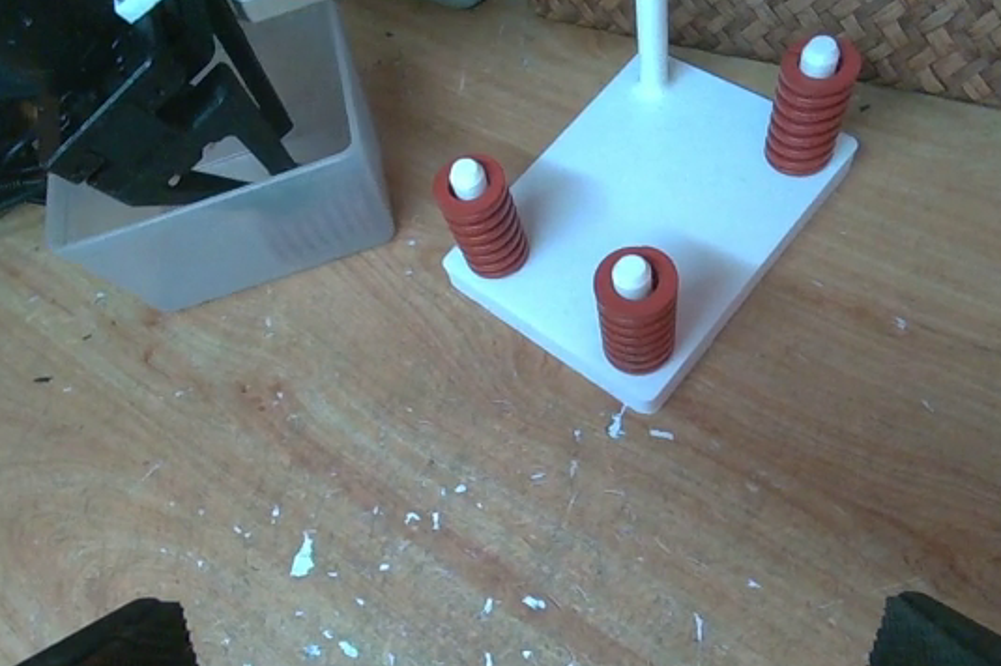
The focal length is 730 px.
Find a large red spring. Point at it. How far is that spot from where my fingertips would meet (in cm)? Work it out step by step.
Where the fingertips would meet: pixel (532, 630), depth ≈ 9.6 cm
Large red spring: pixel (807, 103), depth ≈ 28.6 cm
Ahead = object depth - fingertip depth = 28.6 - 9.6 = 19.0 cm
Right of the fingertips ≈ 11.1 cm
Down from the fingertips ≈ -14.2 cm
Total distance = sqrt(ahead^2 + right^2 + down^2) = sqrt(19.0^2 + 11.1^2 + (-14.2)^2) = 26.2 cm
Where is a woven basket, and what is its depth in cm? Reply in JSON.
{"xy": [966, 17], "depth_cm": 29.4}
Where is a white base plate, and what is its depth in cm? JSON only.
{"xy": [663, 169], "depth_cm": 33.9}
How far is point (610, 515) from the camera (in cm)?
29.2
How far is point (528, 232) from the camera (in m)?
0.337
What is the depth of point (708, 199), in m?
0.328
